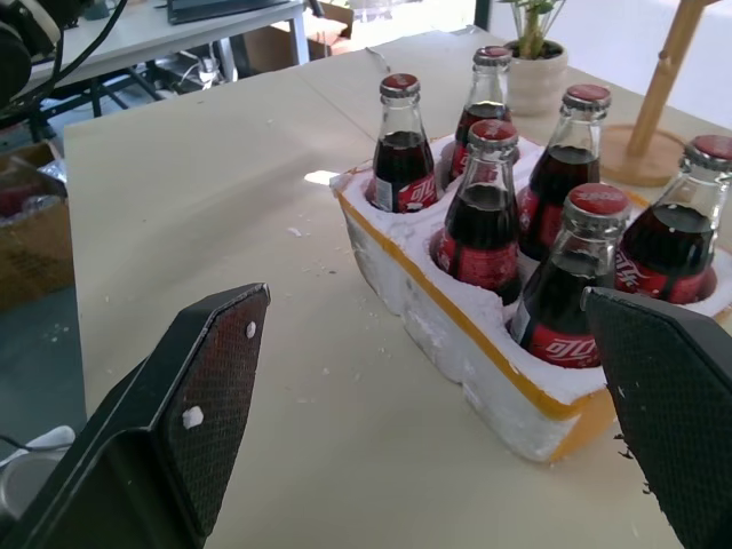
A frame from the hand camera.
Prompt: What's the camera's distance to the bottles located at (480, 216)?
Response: 26.4 cm

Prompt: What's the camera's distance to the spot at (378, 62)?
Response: 82.0 cm

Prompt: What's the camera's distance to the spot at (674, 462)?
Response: 7.1 cm

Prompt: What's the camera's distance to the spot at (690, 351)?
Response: 6.8 cm

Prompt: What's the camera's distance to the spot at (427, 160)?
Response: 33.4 cm

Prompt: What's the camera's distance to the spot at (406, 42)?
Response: 88.7 cm

